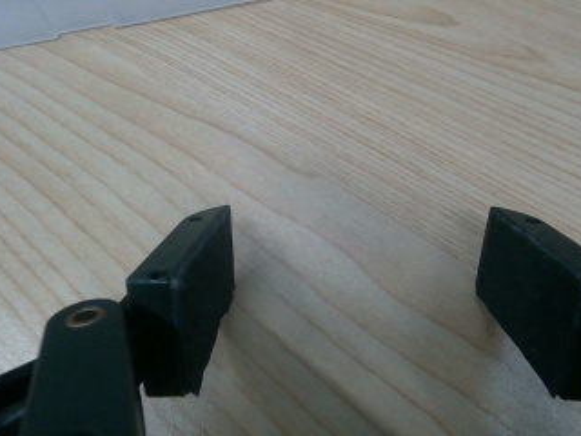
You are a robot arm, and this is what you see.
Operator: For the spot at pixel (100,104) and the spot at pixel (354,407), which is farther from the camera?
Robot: The spot at pixel (100,104)
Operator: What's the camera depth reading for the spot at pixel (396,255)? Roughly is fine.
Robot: About 0.11 m
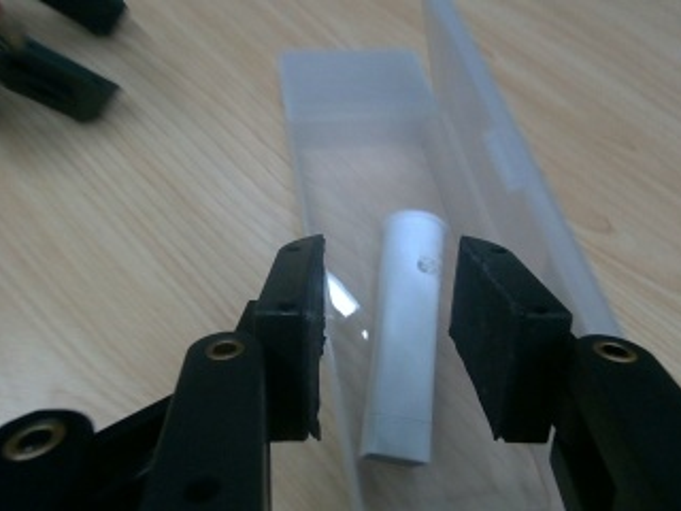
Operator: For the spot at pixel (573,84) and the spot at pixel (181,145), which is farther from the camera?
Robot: The spot at pixel (573,84)
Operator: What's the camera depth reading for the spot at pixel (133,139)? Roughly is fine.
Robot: About 0.22 m
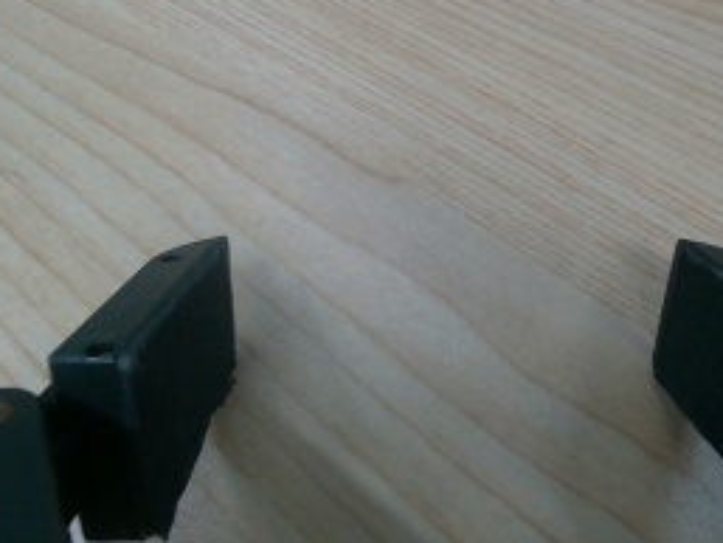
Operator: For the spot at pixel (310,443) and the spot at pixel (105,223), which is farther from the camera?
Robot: The spot at pixel (105,223)
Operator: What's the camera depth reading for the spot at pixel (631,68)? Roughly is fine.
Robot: About 0.13 m
